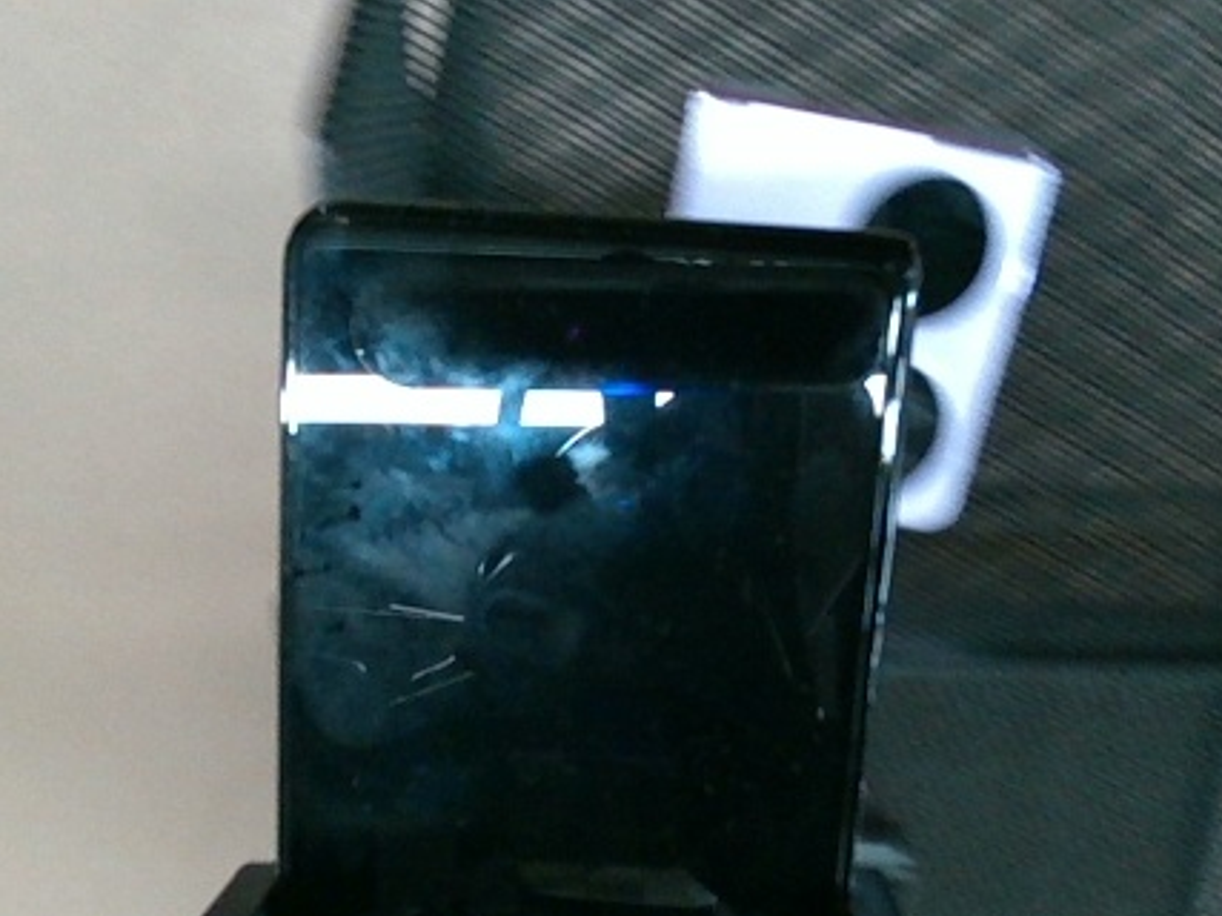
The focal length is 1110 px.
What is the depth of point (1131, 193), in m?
0.303
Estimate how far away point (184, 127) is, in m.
0.311
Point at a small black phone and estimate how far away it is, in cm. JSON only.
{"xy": [588, 450], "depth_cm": 12.6}
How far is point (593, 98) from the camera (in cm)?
30.0
